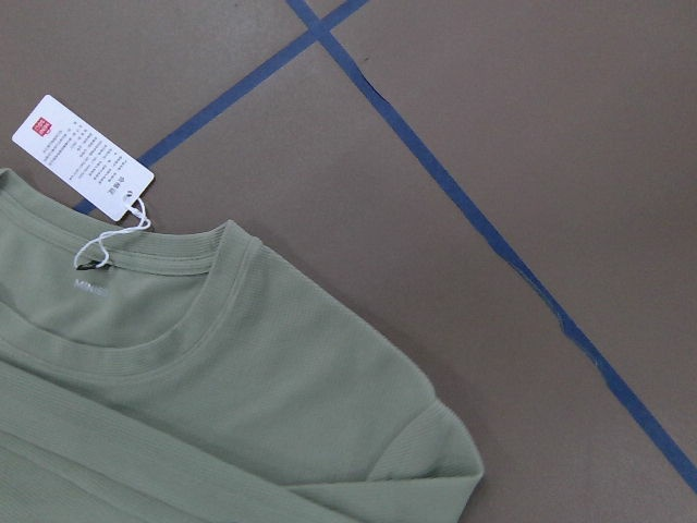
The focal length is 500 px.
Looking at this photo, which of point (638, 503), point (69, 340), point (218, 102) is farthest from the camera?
point (218, 102)

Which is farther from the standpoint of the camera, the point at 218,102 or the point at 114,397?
the point at 218,102

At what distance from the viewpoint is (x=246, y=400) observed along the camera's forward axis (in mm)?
310

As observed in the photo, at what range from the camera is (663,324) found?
1.004 feet

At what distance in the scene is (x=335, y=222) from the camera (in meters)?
0.326

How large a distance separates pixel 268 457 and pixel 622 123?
0.307 meters

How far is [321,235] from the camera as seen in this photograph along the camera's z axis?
1.065ft

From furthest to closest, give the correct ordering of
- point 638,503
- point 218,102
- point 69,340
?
point 218,102 → point 69,340 → point 638,503

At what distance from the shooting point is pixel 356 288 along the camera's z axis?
319 millimetres

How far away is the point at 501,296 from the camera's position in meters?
0.314

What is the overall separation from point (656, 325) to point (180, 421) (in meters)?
0.297

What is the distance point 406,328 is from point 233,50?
222 millimetres

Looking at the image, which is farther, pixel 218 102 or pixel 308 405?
pixel 218 102

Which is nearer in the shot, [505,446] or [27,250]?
[505,446]

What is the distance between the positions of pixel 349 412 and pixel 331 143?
0.172 m

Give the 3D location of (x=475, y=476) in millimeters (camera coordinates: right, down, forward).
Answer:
(74, 129, 299)

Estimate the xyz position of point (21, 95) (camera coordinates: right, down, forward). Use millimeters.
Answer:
(-225, -113, 343)

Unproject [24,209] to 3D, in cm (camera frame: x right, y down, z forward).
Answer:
(-21.4, -3.3, 33.0)

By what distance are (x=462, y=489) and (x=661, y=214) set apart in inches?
8.27

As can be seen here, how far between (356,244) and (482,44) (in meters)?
0.160

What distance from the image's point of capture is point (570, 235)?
0.317 m

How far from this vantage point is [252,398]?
0.310m

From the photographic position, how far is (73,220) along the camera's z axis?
32.4 cm
